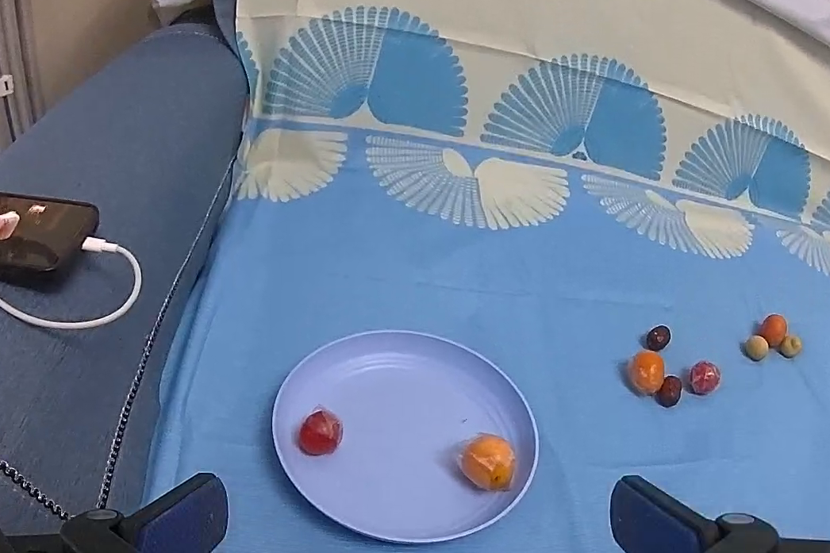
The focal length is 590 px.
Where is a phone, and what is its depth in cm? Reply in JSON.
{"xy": [14, 238], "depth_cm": 30.1}
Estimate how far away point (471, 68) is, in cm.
71.5
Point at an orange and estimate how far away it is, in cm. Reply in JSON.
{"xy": [645, 370], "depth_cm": 51.9}
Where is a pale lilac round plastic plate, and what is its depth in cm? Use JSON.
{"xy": [411, 400], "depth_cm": 47.5}
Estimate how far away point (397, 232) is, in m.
0.659
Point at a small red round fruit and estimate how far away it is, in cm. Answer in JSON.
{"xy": [319, 432], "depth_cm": 41.4}
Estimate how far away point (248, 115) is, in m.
0.689
